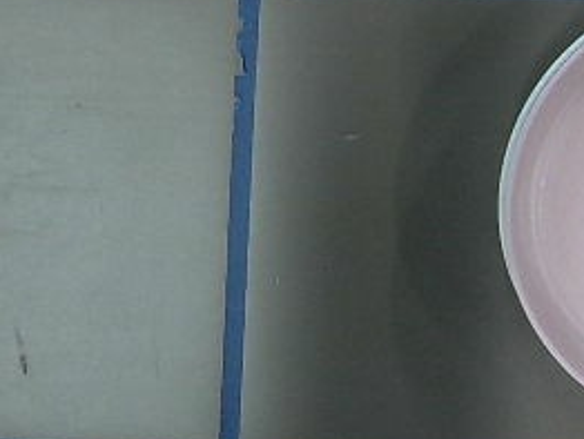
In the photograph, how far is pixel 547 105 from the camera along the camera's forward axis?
1.532 ft

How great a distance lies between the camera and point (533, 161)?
480mm

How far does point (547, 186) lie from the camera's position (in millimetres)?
488

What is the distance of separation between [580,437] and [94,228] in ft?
0.860

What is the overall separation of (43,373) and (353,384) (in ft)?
0.504

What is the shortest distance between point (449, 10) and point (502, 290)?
0.458 ft

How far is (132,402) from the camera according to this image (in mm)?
524

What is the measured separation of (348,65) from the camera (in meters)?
0.486

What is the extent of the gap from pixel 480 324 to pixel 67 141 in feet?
0.721

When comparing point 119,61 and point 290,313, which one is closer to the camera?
point 119,61

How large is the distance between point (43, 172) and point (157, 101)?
0.214 ft

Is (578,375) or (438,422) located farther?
(438,422)

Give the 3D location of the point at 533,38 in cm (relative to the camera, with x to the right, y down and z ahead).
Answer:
(11.4, -8.5, 48.5)

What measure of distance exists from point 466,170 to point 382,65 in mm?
65

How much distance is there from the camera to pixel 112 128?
0.490 metres

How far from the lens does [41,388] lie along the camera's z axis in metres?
0.521

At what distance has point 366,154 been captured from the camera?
497 mm

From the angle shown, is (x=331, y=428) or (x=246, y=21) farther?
(x=331, y=428)

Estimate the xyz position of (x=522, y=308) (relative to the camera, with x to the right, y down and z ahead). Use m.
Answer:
(0.112, 0.043, 0.516)

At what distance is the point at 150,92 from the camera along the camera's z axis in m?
0.487

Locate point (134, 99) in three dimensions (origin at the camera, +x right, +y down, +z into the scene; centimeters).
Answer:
(-7.5, -5.7, 48.7)
